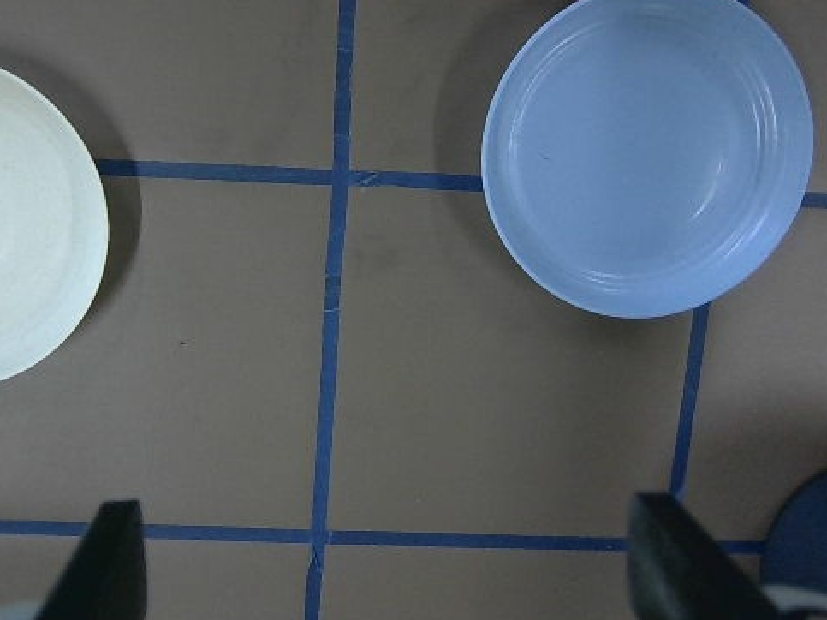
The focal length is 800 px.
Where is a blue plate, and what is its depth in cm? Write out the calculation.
Location: (648, 143)
Edges: (526, 271), (769, 27)
Span in the image = sqrt((769 - 526)^2 + (271 - 27)^2) = 344 px
Real span: about 19.8 cm
Distance from the camera = focal length * real span / span in the image = 800 * 19.8 / 344 = 46.0 cm
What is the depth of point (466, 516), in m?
0.53
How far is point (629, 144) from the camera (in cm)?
49.1
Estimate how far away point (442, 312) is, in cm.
50.8
